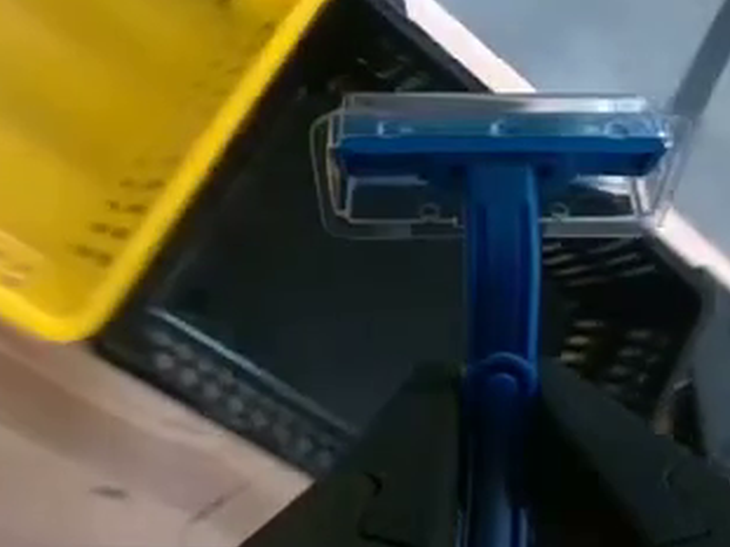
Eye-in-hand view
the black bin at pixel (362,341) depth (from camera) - 245 mm.
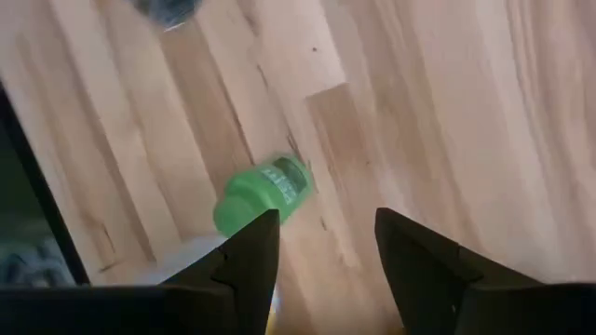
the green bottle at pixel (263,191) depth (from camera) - 150 mm.
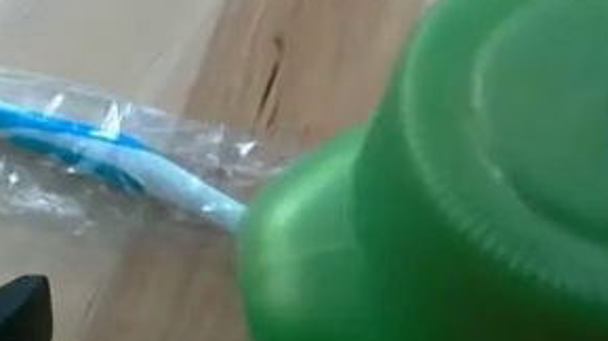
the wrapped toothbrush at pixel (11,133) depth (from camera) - 134 mm.
